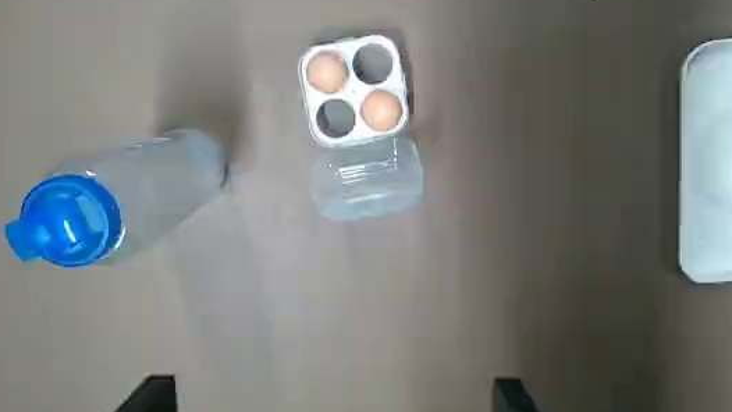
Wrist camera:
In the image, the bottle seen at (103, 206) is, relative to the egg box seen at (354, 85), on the left.
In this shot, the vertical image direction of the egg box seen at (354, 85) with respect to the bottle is up.
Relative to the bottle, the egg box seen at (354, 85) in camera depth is farther.
